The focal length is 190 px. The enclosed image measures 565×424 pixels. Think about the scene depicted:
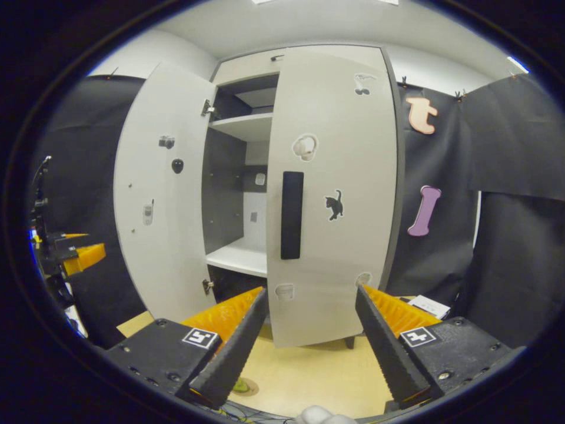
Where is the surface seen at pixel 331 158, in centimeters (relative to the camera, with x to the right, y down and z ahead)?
(7.9, -10.4, 29.8)

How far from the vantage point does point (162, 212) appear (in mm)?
361

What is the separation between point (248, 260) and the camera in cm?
50.6

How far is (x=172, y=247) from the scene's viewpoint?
39.2 cm

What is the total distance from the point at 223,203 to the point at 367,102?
516mm

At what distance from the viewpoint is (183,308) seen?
1.331ft

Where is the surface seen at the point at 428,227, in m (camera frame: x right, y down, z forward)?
(0.723, 0.082, 0.730)

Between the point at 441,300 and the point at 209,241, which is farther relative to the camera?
the point at 441,300

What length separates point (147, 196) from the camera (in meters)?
0.315

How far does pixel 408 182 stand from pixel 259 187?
0.690 m

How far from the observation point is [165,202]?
368mm

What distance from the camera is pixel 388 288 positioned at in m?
0.844

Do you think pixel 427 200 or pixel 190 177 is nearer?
pixel 190 177

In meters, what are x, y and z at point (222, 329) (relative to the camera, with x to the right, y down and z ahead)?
(-0.037, 0.075, 0.084)

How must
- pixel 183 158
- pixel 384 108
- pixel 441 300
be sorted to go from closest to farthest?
pixel 384 108, pixel 183 158, pixel 441 300

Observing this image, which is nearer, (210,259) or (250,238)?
(210,259)

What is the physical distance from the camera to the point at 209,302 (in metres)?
0.516

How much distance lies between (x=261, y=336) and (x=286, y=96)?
2.649 feet

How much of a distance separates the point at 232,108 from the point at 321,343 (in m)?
0.963

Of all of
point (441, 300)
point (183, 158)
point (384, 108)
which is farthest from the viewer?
point (441, 300)

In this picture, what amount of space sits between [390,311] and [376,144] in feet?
1.075

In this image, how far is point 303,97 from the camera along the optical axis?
271mm

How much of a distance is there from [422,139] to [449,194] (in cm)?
35.0
